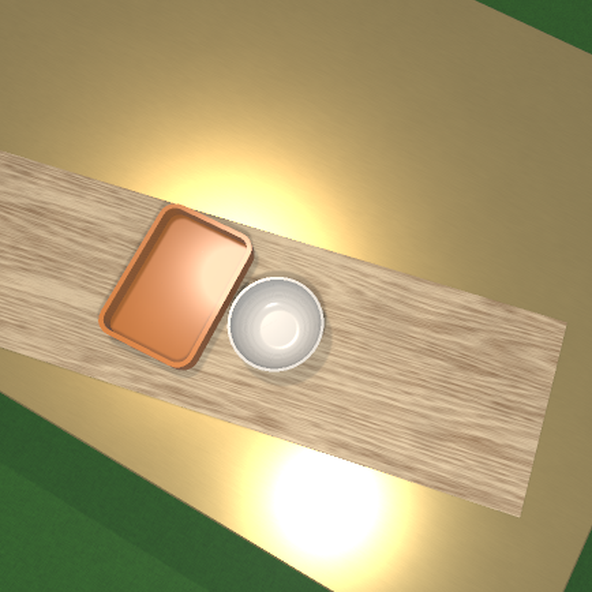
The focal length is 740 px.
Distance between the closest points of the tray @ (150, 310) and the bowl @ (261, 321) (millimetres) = 12
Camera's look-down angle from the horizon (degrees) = 76
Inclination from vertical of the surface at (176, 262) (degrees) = 90
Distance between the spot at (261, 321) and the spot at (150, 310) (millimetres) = 123
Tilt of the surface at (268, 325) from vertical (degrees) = 90
